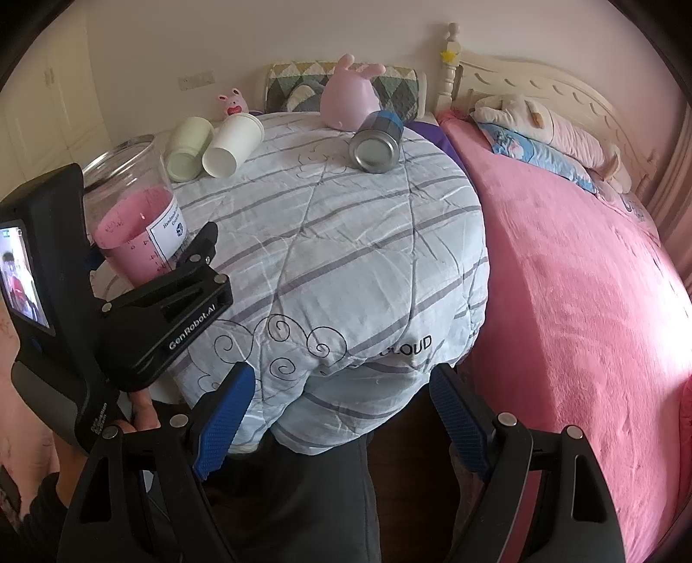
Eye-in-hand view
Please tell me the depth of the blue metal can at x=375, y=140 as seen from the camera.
About 28.1cm.
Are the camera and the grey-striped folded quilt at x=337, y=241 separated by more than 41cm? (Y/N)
N.
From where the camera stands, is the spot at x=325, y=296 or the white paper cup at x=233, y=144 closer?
The spot at x=325, y=296.
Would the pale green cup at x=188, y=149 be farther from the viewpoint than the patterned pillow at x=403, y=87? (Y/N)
N.
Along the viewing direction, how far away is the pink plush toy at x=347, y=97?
About 36.3cm.
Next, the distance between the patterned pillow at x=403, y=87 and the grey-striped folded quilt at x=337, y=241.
About 106.3cm.
